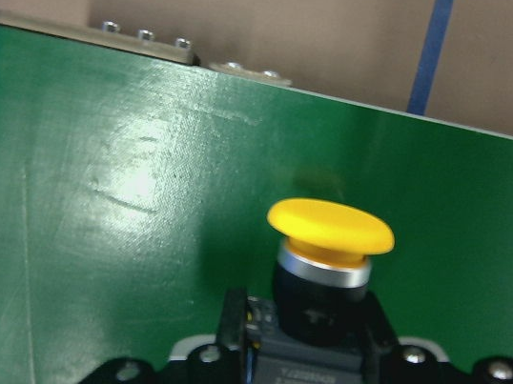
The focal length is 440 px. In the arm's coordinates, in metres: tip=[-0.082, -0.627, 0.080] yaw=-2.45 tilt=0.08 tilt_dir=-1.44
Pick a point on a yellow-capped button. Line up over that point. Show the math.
Yellow-capped button: pixel (328, 232)
Spot straight below the gripper: (306, 315)
Gap right in the image ≈ 0.004 m
Gap up in the image ≈ 0.035 m
Image right, in the arm's axes = (cos(yaw), sin(yaw)) = (cos(-2.45), sin(-2.45)) = (-0.770, -0.638)
Image up, in the arm's axes = (-sin(yaw), cos(yaw)) = (0.638, -0.770)
Move = gap right * image right + gap up * image up = 0.004 * (-0.770, -0.638) + 0.035 * (0.638, -0.770) = (0.019, -0.030) m
Goal = tip + move = (-0.082, -0.627) + (0.019, -0.030) = (-0.063, -0.657) m
Distance to move = sqrt(0.019^2 + (-0.030)^2) = 0.036 m
Lined up before the move (within 0.02 m)? 0.036 >= 0.02, so no
